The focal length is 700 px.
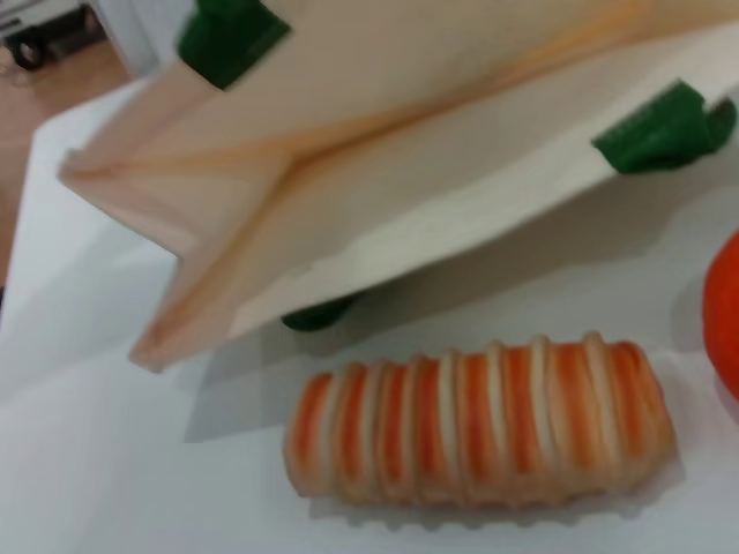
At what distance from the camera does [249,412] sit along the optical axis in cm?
34.9

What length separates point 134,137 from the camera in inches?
13.44

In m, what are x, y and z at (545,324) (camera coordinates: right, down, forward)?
(0.078, 0.021, 0.323)

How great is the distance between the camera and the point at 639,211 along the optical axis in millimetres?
356

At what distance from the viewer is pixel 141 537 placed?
1.043ft

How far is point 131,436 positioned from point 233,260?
0.347 ft

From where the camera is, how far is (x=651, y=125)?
30.9 cm

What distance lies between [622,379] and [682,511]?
2.02 inches

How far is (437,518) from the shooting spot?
274 mm

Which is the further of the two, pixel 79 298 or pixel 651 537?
pixel 79 298

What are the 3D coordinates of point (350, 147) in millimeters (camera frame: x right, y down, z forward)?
(-16, -80, 424)

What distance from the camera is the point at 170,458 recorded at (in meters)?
0.346

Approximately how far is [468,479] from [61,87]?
2.943 meters

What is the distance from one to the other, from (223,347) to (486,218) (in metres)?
0.164

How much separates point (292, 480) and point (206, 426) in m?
0.092

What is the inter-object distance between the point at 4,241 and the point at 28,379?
178.7cm

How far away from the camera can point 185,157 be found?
0.369m

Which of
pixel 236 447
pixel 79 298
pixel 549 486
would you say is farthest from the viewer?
pixel 79 298

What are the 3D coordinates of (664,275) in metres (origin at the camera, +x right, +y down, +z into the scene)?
(0.131, -0.002, 0.322)

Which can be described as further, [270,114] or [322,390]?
[270,114]

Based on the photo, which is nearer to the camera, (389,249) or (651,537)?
(651,537)

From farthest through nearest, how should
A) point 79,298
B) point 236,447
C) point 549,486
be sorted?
point 79,298 > point 236,447 > point 549,486

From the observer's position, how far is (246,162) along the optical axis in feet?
1.305
